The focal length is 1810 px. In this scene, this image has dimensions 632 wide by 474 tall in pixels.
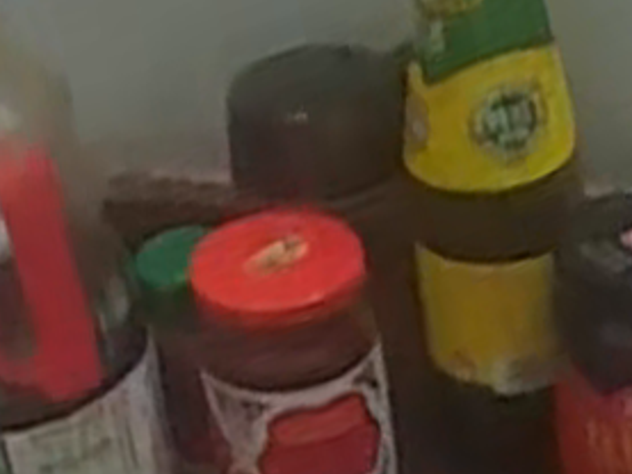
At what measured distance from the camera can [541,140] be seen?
2.219 feet

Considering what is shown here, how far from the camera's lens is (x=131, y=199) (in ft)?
2.76

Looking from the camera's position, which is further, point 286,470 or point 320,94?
point 320,94

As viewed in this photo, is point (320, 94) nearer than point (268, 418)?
No

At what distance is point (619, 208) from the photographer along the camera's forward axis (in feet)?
2.25

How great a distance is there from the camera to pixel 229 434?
69.3 centimetres

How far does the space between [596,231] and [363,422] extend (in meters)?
0.12

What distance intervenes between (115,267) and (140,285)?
0.070ft

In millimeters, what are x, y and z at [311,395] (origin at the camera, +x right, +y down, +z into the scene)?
(-2, 59, 675)

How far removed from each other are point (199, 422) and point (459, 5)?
0.664ft

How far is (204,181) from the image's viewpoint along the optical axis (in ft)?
2.77

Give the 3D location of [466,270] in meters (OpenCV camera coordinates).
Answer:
(0.058, 0.013, 0.698)

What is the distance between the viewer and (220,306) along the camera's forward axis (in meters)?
0.68

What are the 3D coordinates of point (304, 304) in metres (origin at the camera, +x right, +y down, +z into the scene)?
(-0.004, 0.025, 0.674)

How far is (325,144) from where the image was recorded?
0.79 metres

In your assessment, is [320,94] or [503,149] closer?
[503,149]

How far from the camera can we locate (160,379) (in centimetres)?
72.4

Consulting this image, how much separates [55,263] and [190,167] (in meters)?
0.21

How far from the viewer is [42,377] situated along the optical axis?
66.8 cm

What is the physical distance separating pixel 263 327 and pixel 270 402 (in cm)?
2.8

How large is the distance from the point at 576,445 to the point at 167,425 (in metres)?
0.16
